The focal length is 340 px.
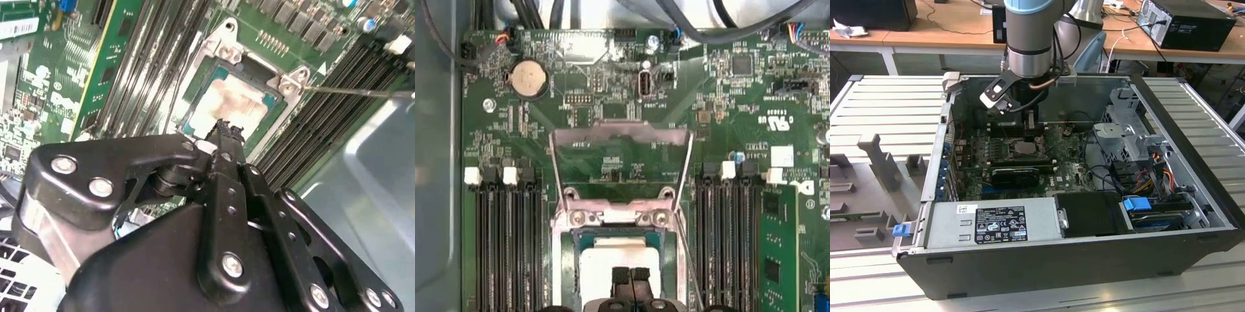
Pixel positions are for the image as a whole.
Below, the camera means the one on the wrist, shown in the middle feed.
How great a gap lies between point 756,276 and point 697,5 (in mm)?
164

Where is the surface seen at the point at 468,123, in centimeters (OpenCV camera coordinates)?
(-8.9, -1.9, 19.2)

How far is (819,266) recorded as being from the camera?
197mm

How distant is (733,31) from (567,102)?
101mm

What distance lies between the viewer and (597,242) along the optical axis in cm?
18.7

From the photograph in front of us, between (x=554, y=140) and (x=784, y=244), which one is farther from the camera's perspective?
(x=554, y=140)

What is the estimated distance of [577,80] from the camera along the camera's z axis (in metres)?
0.195

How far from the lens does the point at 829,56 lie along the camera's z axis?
19.9 centimetres

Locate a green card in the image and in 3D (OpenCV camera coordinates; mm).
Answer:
(776, 260), at (78, 53, 175)

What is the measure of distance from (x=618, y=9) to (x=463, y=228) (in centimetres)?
16.0

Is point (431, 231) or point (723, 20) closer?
point (431, 231)

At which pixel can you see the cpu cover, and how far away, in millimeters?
(622, 135), 195 millimeters

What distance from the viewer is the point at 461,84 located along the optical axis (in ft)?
0.632

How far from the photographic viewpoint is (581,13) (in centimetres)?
21.0

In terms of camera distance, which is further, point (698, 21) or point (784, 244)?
point (698, 21)

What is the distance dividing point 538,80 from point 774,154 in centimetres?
14.1

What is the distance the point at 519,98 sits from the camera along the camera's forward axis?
0.635 ft

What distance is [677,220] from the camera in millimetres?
189

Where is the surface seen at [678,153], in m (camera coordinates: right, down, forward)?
(0.032, -0.002, 0.195)
